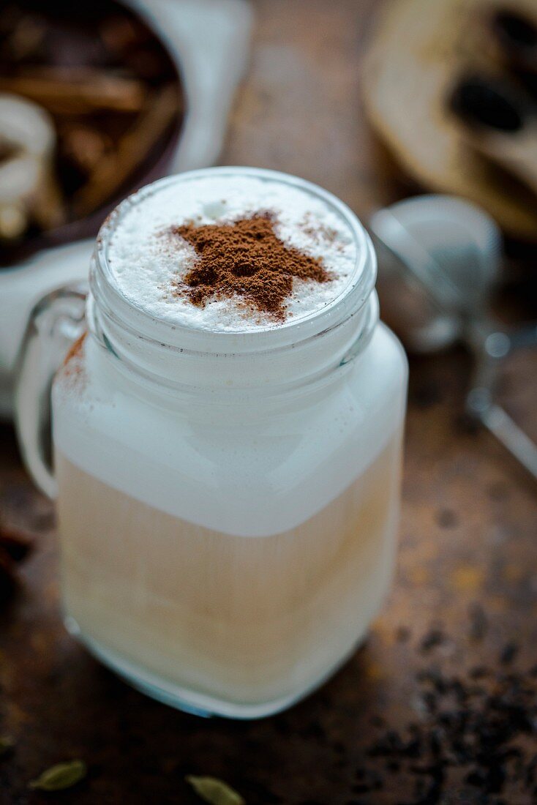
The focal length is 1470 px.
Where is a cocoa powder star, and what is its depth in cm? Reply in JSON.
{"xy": [245, 264], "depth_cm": 34.1}
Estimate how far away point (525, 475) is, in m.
0.458
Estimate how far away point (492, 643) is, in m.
0.414
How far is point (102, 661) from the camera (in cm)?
40.5
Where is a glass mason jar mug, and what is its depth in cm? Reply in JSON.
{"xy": [223, 486], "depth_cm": 33.7}
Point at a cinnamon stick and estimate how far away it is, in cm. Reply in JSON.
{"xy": [128, 152], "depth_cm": 51.6}
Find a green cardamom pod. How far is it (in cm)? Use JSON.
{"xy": [61, 776], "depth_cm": 37.6}
